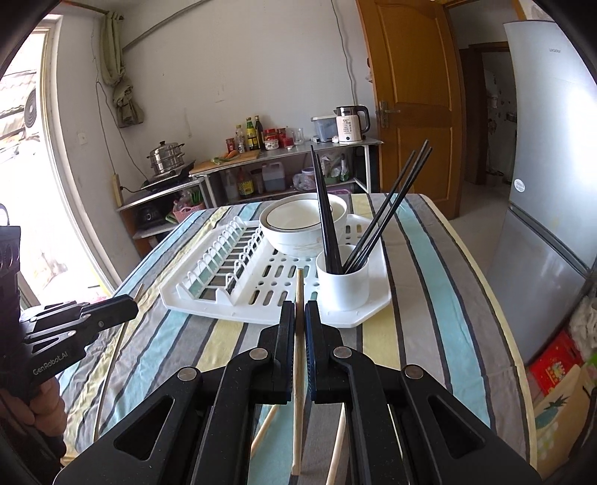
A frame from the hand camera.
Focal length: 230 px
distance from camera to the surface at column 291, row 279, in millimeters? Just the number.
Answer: 366
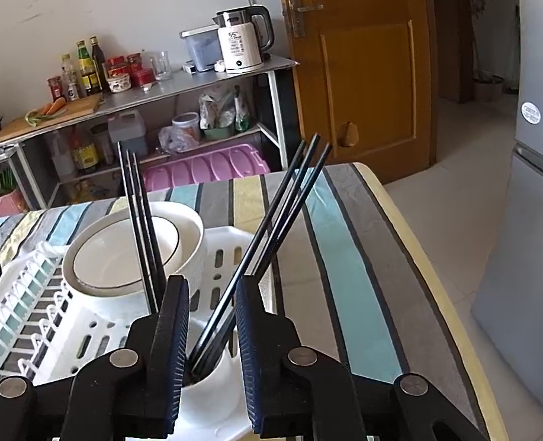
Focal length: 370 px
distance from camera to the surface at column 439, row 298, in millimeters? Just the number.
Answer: 346
